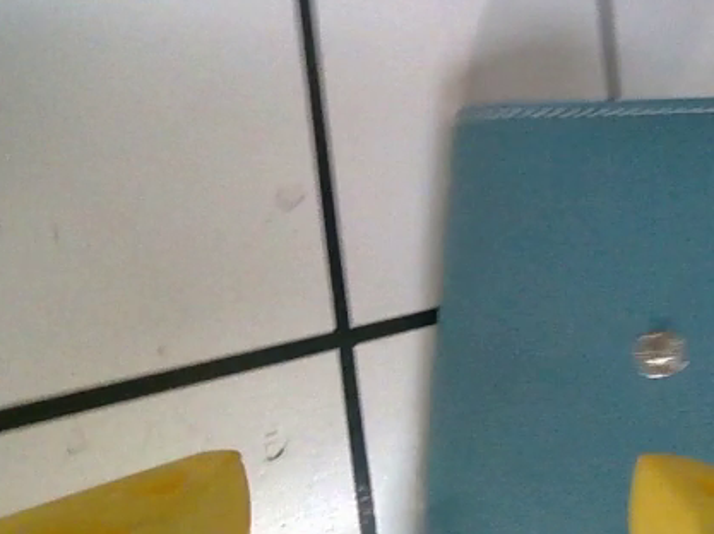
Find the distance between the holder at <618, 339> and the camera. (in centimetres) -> I'd say 14.5 cm.
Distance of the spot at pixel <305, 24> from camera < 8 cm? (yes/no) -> no
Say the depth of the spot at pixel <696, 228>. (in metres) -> 0.141 m from the camera.
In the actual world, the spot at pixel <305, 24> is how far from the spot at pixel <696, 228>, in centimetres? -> I get 9.4 cm.
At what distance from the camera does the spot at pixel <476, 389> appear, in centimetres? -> That's 14.9 cm.
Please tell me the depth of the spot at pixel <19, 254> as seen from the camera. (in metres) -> 0.110 m.
